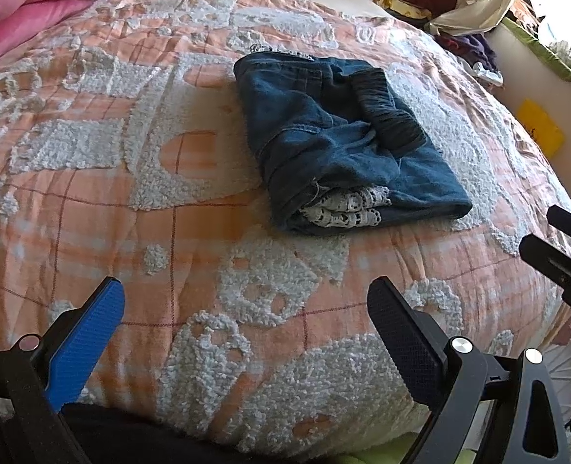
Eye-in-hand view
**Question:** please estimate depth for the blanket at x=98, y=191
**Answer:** about 7 inches

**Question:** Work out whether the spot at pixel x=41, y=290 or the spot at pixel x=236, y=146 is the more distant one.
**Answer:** the spot at pixel x=236, y=146

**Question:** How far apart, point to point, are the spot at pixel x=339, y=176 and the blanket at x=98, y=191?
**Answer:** about 6 inches

